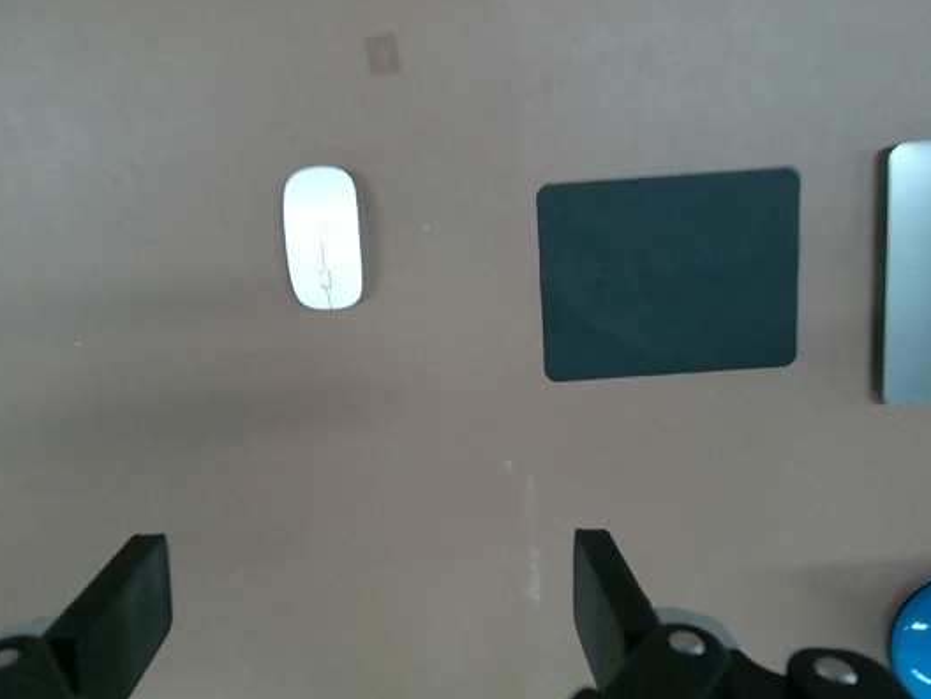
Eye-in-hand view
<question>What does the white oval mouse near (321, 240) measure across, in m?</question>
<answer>Close to 0.062 m.</answer>
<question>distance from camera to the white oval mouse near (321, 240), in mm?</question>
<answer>The camera is 539 mm from the white oval mouse near (321, 240).</answer>
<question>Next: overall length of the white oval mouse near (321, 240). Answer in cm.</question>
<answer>About 11.5 cm, I think.</answer>
